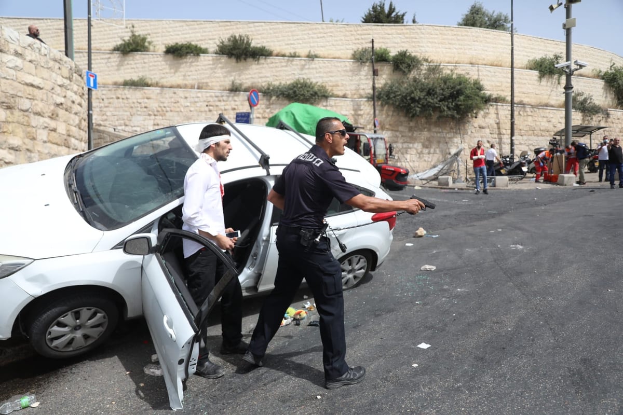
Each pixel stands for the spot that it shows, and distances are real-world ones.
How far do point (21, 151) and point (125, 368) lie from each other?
692cm

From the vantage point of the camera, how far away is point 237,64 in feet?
96.4

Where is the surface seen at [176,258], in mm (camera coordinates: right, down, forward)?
(-1015, 381, 3350)

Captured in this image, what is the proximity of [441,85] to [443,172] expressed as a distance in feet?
24.8

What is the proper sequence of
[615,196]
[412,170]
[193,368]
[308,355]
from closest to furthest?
[193,368] → [308,355] → [615,196] → [412,170]

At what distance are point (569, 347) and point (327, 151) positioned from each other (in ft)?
8.54

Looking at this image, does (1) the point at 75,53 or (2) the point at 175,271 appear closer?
(2) the point at 175,271

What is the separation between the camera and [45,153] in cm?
931

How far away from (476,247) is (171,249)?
535cm

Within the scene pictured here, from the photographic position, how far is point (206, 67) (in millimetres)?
29312

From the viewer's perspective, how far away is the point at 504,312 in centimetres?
451

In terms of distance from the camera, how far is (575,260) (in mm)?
6191

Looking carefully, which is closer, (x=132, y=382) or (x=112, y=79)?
(x=132, y=382)

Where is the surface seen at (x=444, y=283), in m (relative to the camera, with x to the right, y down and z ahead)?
(1.63, 0.94, 5.48)

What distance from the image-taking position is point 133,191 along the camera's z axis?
156 inches

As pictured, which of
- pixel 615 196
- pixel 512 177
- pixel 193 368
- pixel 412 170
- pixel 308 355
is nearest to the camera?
pixel 193 368

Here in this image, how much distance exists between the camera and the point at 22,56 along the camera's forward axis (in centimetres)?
845

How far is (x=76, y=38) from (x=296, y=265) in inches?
1296

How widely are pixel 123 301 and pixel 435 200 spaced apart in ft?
35.9

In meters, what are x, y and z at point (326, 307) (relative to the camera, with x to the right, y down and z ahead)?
(0.11, 0.72, 3.21)

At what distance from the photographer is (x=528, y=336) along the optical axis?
3928 mm

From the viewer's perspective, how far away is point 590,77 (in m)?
32.7

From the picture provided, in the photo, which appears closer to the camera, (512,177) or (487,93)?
(512,177)
